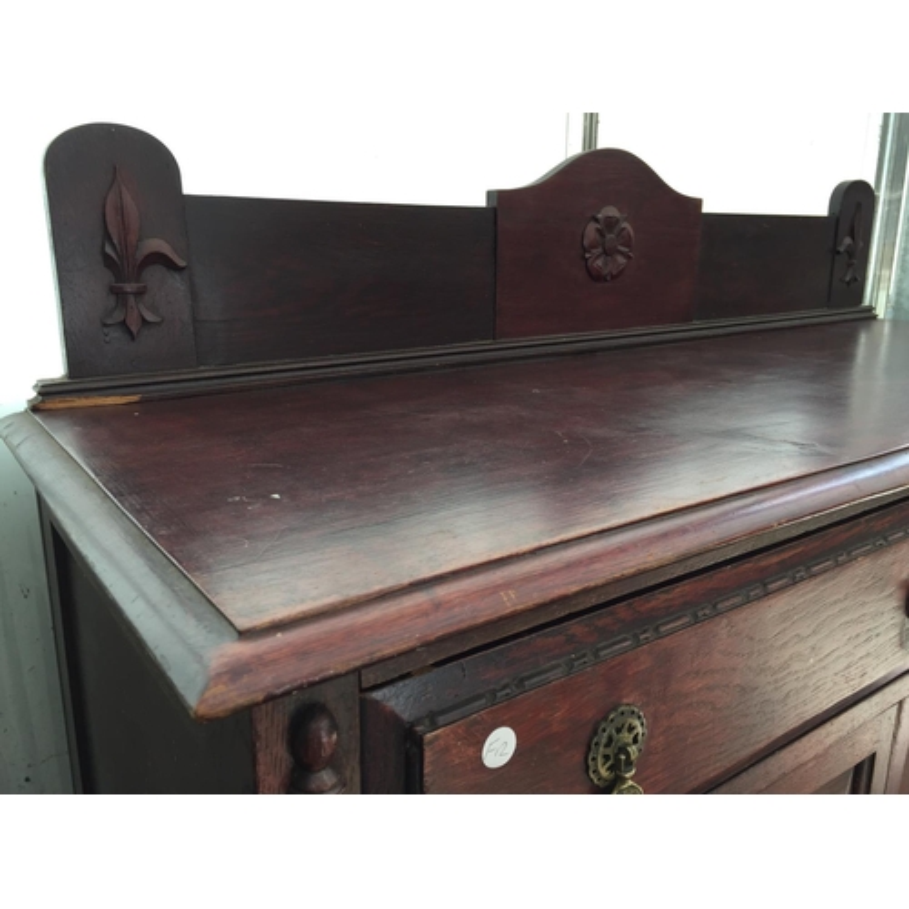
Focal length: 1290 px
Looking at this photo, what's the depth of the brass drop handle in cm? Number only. 77.9
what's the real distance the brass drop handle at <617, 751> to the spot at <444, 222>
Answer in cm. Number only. 52.5
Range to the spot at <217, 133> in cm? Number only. 113.1
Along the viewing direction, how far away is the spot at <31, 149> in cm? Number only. 103.8
